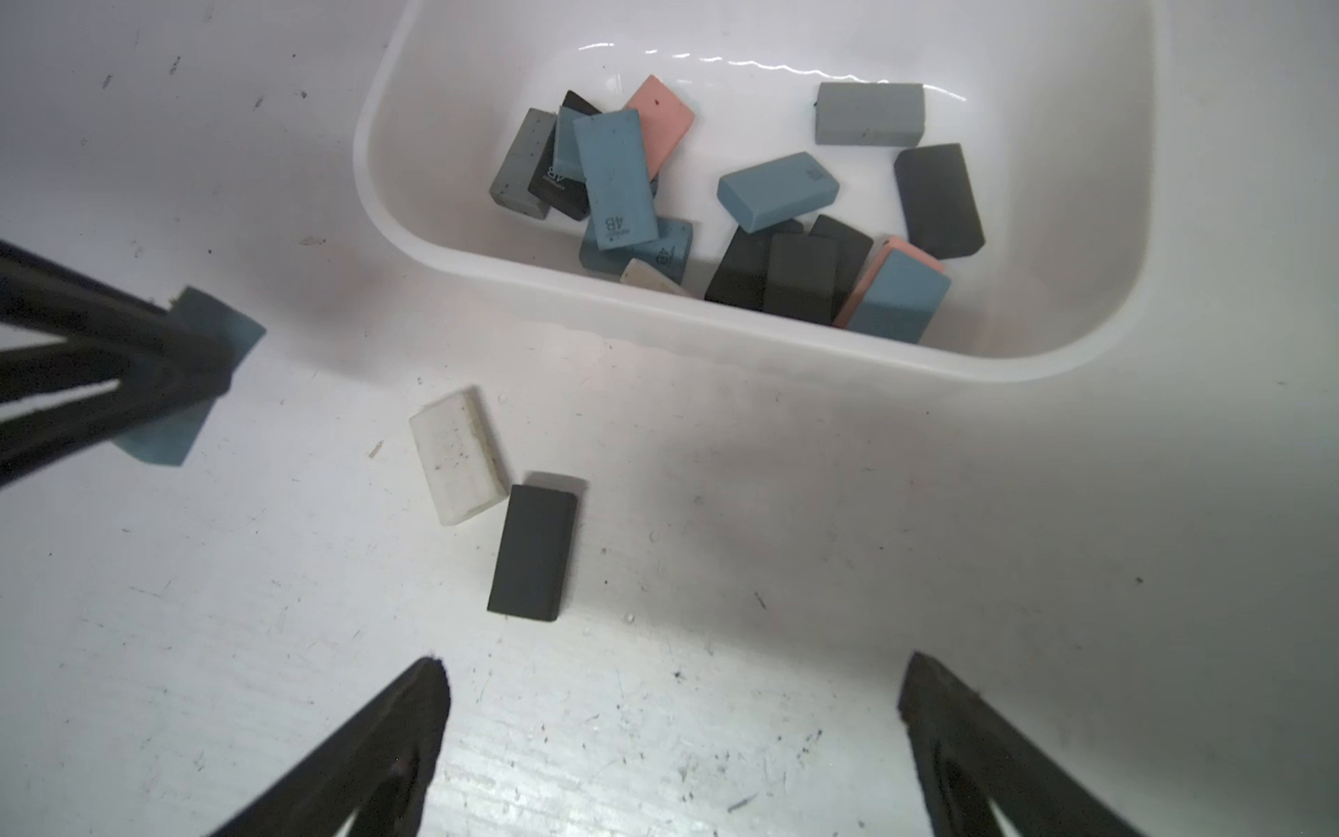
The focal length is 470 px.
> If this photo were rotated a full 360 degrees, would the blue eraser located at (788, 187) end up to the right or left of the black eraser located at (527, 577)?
right
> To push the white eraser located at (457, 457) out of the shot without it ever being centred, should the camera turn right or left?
right
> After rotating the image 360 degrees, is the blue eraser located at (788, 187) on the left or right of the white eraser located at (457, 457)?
right
